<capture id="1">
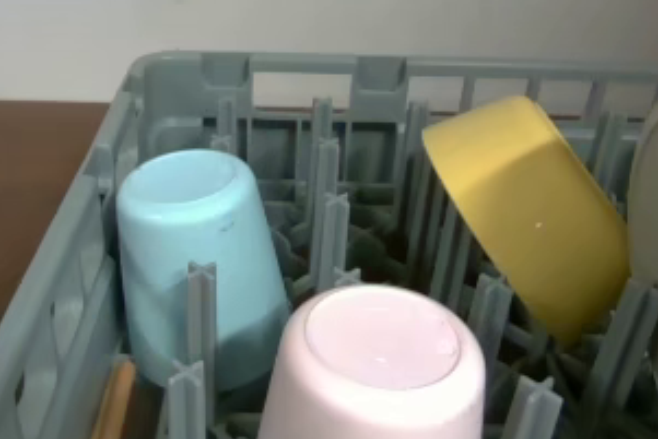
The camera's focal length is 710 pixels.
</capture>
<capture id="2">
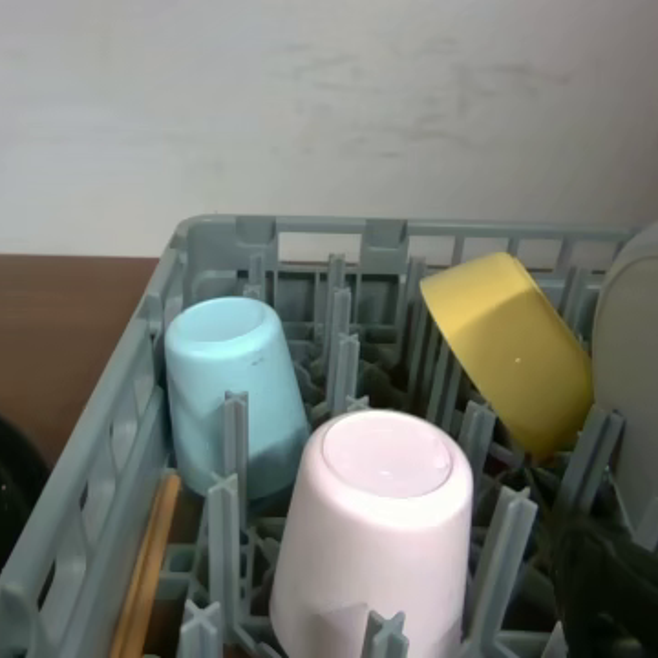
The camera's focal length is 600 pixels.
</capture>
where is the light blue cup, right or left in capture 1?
left
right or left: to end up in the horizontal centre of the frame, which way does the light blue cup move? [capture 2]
right
